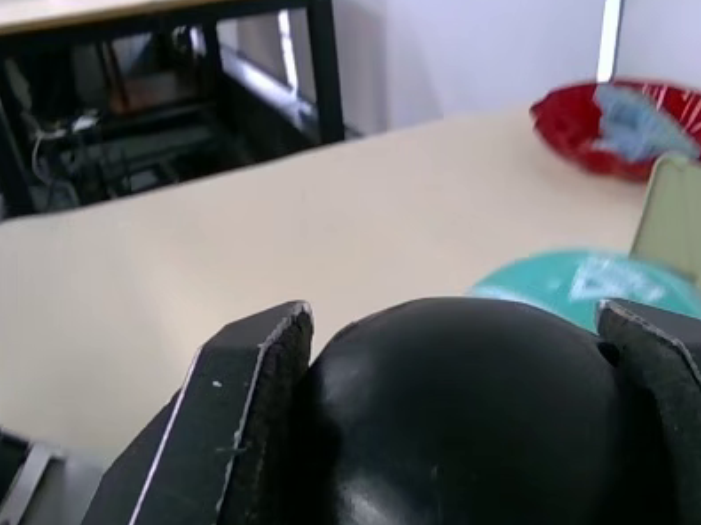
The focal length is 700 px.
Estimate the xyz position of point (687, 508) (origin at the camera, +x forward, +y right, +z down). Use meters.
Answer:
(0.070, 0.035, 0.026)

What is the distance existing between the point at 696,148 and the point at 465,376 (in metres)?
0.727

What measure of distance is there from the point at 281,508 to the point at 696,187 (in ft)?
1.651

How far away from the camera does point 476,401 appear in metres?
0.073

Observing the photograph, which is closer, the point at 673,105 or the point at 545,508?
the point at 545,508

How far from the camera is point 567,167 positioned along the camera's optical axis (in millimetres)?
782

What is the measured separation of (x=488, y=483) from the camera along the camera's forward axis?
0.067 metres

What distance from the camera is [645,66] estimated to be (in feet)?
2.967

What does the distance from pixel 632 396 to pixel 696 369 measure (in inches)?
0.40

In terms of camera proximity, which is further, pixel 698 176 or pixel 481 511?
pixel 698 176

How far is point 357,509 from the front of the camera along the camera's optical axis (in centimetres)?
7.0

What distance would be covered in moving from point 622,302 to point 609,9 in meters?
0.956

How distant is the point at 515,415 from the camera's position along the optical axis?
72mm

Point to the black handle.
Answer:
(456,463)

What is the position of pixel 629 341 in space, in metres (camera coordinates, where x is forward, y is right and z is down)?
(0.085, 0.035, 0.010)

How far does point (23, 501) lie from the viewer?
1.008ft

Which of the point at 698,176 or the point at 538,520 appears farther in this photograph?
the point at 698,176

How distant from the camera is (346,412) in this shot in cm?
7.7
